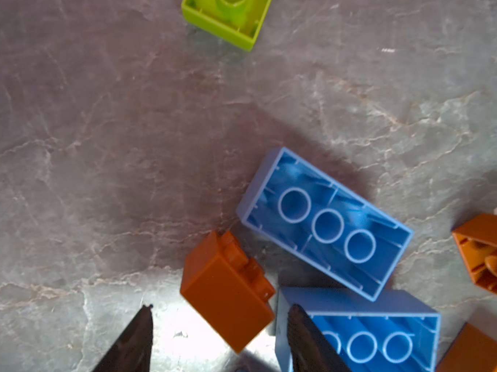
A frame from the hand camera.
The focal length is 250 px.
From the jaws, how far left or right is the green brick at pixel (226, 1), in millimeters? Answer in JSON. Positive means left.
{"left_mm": -4}
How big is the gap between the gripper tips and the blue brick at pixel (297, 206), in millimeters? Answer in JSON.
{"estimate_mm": 52}
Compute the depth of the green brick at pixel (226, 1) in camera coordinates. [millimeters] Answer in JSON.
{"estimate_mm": 102}
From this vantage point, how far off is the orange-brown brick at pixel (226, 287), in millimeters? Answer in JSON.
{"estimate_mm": 89}
